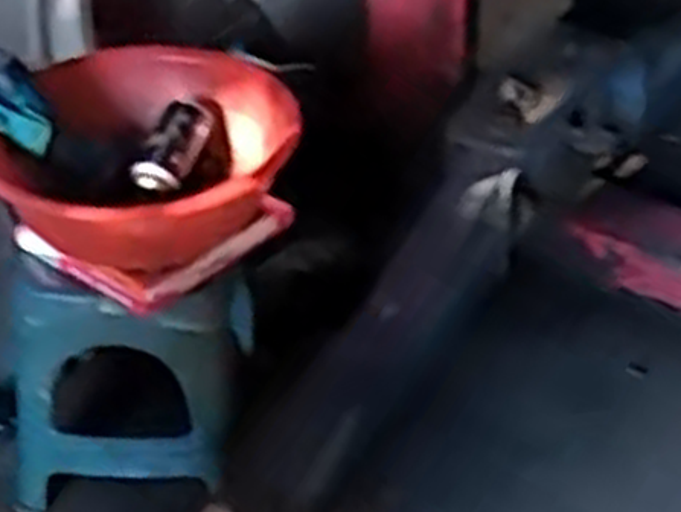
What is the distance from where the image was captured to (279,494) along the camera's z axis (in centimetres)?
148.9

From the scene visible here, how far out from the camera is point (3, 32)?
5.595 ft

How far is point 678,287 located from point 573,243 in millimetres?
186

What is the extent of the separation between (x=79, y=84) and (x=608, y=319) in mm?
843

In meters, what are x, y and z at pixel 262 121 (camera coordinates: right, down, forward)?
(-0.093, -0.161, 1.457)

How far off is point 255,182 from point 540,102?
70.6cm

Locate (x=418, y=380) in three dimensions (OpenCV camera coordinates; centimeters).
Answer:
(10.5, 16.9, 166.0)

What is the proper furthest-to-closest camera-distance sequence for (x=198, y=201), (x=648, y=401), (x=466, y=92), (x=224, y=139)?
(x=466, y=92) > (x=648, y=401) > (x=224, y=139) > (x=198, y=201)

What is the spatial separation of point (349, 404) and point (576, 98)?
0.708 metres

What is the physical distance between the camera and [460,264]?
5.947ft

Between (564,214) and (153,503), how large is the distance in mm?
865

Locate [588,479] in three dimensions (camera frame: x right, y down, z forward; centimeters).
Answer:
(32.1, 28.9, 158.7)

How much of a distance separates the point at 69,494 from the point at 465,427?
20.61 inches

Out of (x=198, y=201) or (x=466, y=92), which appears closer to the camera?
(x=198, y=201)

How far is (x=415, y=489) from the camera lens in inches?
60.50

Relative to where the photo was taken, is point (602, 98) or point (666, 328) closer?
point (666, 328)

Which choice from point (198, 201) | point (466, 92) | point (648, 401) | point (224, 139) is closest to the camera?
point (198, 201)

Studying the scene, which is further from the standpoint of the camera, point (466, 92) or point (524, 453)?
point (466, 92)

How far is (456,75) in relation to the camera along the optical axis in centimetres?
189.3

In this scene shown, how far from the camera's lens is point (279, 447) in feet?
5.033

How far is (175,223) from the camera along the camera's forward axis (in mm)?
1289

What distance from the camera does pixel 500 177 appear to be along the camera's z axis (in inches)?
71.78

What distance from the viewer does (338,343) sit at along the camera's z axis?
5.478 ft
